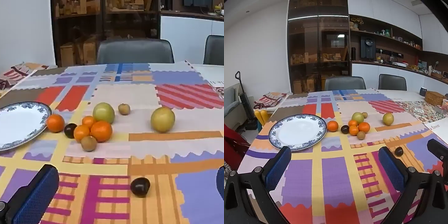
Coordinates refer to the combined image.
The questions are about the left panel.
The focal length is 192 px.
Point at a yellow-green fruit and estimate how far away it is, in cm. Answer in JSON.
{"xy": [162, 119], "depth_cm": 36.7}
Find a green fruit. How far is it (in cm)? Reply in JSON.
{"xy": [103, 111], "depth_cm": 39.2}
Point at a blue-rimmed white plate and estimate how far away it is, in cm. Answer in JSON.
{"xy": [12, 126], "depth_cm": 38.9}
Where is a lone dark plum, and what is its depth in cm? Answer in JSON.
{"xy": [140, 187], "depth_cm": 24.2}
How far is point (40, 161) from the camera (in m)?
0.302
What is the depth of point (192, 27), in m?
1.246
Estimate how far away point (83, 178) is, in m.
0.276
